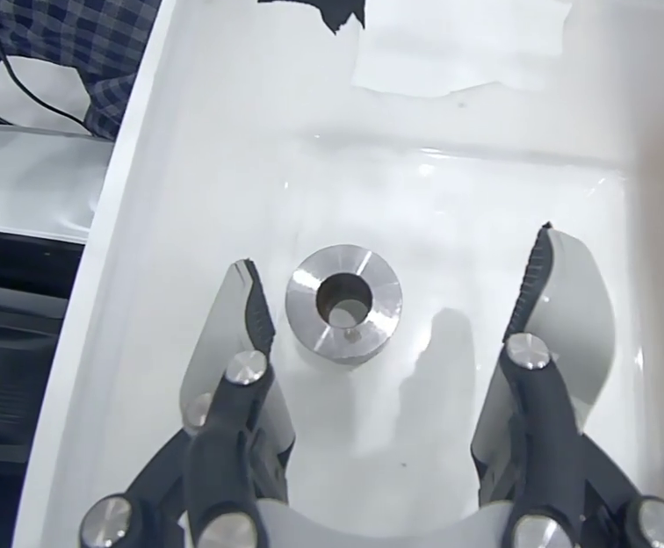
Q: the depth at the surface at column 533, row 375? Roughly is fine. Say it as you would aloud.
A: Eight centimetres.
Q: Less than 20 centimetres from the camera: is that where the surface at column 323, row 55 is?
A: Yes.
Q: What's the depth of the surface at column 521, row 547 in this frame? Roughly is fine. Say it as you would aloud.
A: Five centimetres.
